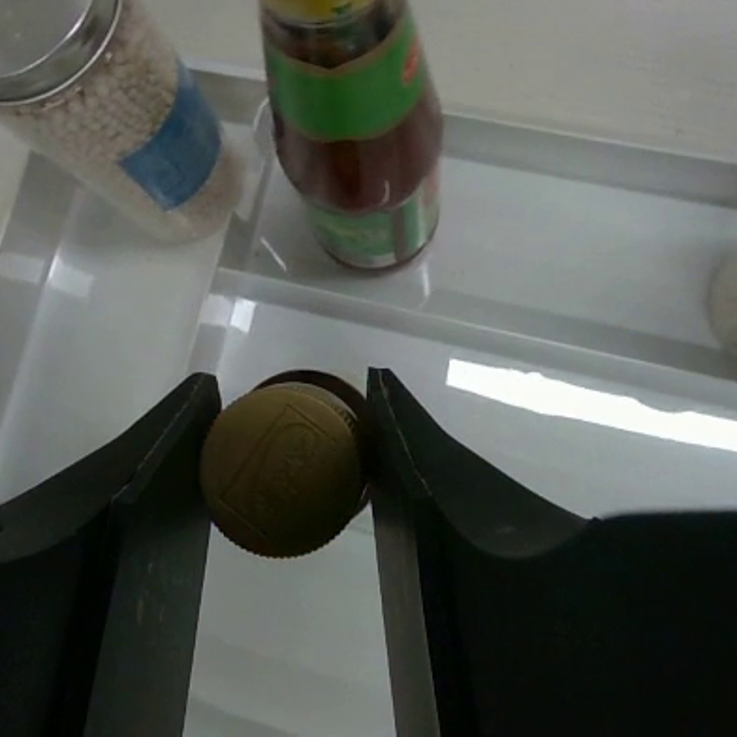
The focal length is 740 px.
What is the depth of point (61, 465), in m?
0.321
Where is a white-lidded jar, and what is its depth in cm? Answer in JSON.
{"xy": [23, 14], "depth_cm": 19.5}
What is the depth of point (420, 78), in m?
0.190
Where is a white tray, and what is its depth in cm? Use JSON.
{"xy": [546, 328], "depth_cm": 30.1}
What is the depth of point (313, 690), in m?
0.285
